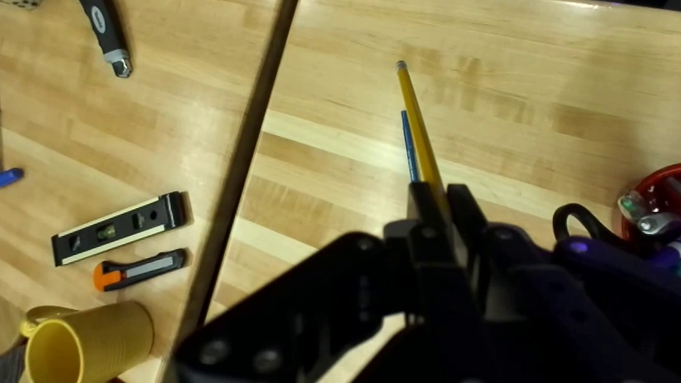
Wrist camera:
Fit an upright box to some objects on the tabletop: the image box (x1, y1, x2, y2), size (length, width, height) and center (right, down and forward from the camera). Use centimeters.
1. orange black box cutter: [93, 248, 186, 292]; [14.6, 3.7, 1.8]; [-25.0, 9.7, 57.4] cm

